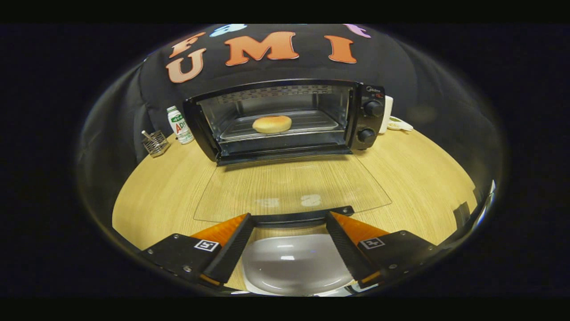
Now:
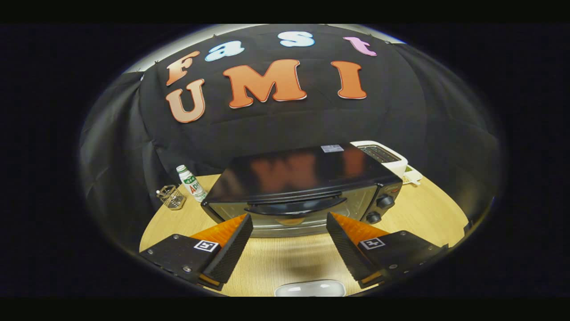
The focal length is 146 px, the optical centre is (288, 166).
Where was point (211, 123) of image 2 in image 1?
[206, 80]
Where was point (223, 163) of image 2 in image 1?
hidden
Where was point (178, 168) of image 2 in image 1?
[168, 108]
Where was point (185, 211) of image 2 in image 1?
[166, 155]
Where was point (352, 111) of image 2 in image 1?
[343, 73]
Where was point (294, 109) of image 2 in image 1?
[286, 66]
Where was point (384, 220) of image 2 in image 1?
[374, 153]
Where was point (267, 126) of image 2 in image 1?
[259, 81]
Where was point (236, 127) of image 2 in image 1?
[228, 83]
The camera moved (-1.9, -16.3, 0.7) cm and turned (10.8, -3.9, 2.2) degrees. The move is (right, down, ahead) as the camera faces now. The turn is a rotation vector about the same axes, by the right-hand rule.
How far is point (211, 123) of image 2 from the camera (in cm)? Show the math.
Same point in image 1: (206, 80)
Lens distortion: too large to triangulate
Depth ≈ 80.4 cm
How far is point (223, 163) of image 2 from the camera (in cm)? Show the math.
Same point in image 1: hidden, so can't triangulate
Depth ≈ 94.6 cm
